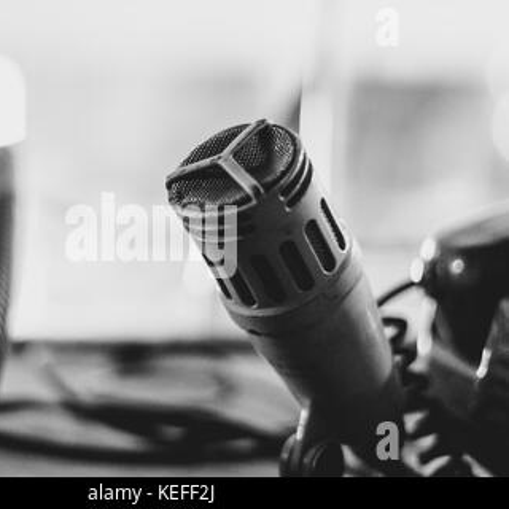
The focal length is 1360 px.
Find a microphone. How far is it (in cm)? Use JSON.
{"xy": [290, 277], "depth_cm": 44.0}
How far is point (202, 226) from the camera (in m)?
0.43
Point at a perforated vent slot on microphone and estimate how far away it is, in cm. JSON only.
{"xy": [320, 245], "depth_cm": 44.7}
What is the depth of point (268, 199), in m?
0.42
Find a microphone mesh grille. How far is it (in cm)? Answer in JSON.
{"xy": [247, 155], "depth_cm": 43.2}
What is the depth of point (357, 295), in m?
0.46
